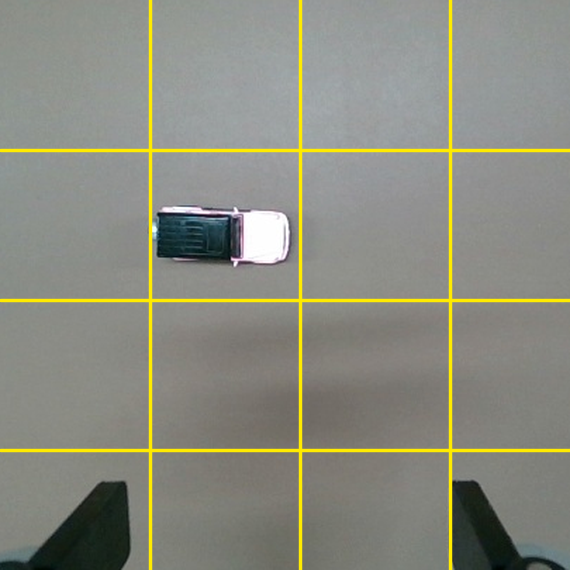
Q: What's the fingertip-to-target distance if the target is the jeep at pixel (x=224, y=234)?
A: Looks like 371 millimetres.
